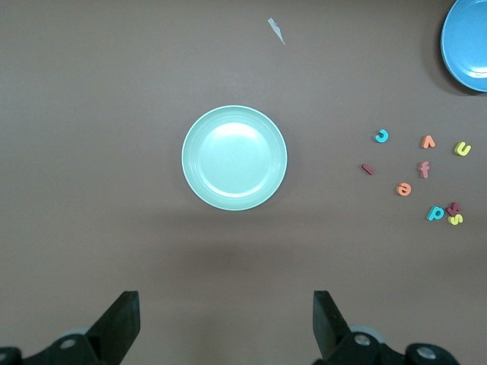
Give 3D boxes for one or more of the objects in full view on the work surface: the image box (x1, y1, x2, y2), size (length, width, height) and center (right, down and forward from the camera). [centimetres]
1. mint green plate: [182, 106, 287, 211], [19.2, 19.2, 2.0], [-1.7, -4.5, 56.8] cm

